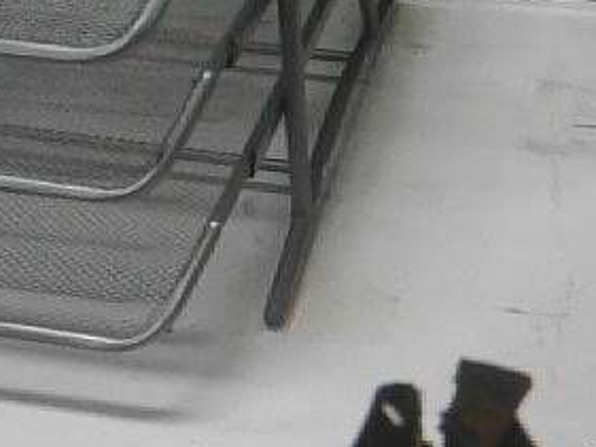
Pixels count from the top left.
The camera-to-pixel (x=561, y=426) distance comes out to 42.3 cm.
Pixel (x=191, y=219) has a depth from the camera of 52.7 cm.
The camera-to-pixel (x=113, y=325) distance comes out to 48.2 cm.
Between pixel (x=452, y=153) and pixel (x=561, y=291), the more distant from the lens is pixel (x=452, y=153).
